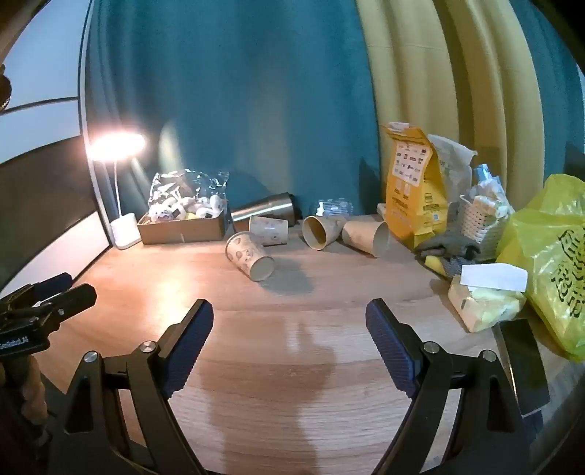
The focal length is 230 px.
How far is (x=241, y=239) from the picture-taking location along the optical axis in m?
0.408

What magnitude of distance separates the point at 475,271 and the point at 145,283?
58.9 centimetres

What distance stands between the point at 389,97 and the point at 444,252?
41.4cm

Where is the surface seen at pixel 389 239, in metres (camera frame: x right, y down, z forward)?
(0.228, 0.001, 0.485)

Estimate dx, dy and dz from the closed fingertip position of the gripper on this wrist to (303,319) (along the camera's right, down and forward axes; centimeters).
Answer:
(1.7, 7.9, 18.0)

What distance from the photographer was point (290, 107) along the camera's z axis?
497mm

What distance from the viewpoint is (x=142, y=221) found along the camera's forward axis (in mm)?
541

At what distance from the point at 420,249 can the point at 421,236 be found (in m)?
0.029

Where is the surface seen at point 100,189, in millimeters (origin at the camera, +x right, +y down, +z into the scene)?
(-595, -156, 502)

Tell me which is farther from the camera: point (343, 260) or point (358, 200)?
point (358, 200)

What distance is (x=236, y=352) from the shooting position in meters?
0.262

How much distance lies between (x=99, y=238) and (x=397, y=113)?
0.928 meters

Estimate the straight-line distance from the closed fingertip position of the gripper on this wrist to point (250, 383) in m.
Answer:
0.167

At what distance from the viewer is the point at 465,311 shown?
0.237m

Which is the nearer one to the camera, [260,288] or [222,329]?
[222,329]

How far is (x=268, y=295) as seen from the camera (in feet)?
1.182

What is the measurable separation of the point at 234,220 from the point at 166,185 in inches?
9.07

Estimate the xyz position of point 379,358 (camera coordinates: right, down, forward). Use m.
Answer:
(0.108, 0.147, 0.233)

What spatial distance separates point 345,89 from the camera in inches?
18.54

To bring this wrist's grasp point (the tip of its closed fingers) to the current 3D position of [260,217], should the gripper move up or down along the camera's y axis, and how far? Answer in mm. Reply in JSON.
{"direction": "up", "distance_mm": 84}

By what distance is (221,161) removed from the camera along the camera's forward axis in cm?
56.5

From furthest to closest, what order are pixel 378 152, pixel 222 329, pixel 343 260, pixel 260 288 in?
pixel 378 152 → pixel 343 260 → pixel 260 288 → pixel 222 329

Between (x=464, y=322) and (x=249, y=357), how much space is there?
306 millimetres

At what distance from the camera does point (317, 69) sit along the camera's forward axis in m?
0.443

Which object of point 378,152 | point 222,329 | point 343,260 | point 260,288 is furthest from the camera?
point 378,152

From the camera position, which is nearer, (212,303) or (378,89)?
(212,303)

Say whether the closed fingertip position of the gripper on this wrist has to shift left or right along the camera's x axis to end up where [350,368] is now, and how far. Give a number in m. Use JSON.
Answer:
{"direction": "right", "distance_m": 0.069}
